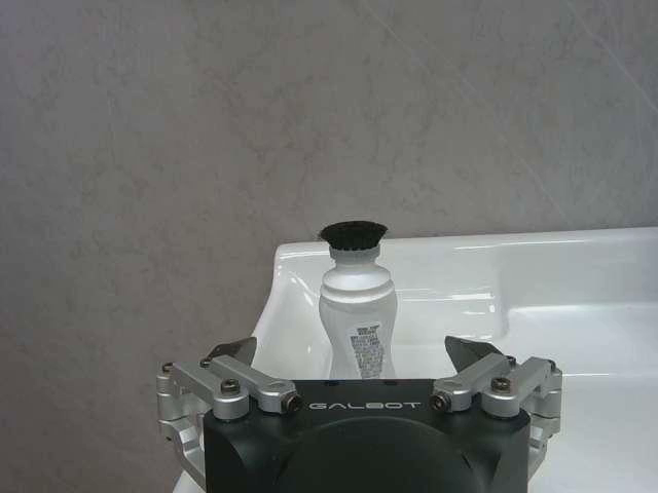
pixel (167, 145) distance to camera - 38.8 centimeters.
pixel (90, 467)-pixel (452, 321) closer to camera - Pixel (452, 321).
pixel (369, 262) range from camera - 20.3 centimeters.
